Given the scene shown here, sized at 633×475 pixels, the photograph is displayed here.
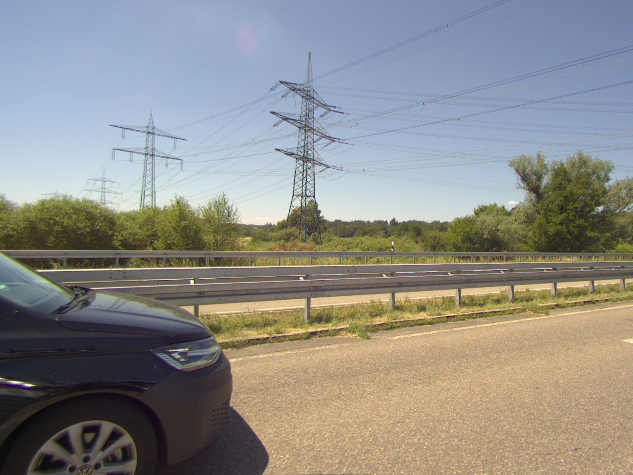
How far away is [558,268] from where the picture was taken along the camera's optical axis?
11737 millimetres

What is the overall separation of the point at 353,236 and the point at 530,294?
47177 mm

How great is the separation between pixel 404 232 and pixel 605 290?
53253 millimetres

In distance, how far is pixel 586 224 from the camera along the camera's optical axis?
4880cm

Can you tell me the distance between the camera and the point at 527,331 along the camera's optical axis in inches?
257

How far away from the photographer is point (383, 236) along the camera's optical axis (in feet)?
178

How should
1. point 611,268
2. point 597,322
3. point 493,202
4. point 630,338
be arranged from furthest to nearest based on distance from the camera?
point 493,202 > point 611,268 > point 597,322 > point 630,338

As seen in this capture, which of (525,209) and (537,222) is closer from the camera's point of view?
(537,222)

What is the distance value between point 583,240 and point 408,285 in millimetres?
57687

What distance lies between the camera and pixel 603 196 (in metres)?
50.7

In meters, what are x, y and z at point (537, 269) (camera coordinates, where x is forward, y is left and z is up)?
(11.12, -6.53, -0.90)

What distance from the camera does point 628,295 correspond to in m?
11.0

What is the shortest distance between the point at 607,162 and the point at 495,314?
64919mm

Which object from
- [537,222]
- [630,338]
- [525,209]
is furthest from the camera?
[525,209]

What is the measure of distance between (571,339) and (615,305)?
188 inches

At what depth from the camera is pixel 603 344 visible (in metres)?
5.62

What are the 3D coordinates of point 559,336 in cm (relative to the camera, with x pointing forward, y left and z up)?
(612, -398, -154)

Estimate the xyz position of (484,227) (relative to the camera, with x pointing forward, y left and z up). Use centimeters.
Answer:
(5377, -2394, 135)

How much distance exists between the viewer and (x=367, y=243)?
48.7m

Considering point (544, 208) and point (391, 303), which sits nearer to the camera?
point (391, 303)

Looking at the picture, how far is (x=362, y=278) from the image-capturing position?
732cm

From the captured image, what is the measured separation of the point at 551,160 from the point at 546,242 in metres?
11.6
